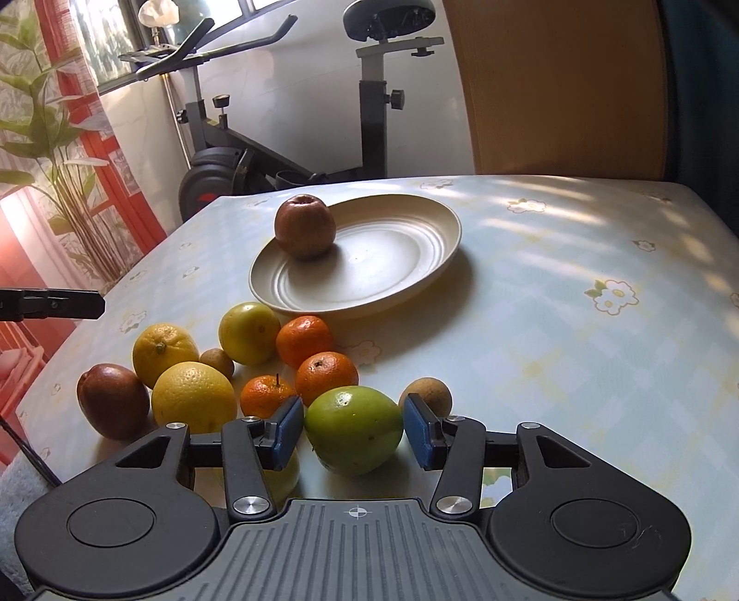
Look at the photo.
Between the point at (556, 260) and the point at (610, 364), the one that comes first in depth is the point at (610, 364).
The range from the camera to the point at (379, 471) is 6.7 inches.
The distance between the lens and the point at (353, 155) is 43.7 inches.
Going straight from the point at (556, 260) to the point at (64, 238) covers 37.9 inches.
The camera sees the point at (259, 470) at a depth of 2.8 inches.
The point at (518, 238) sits 11.3 inches from the camera.
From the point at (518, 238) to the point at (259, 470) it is 11.8 inches.
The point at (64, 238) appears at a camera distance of 23.8 inches.
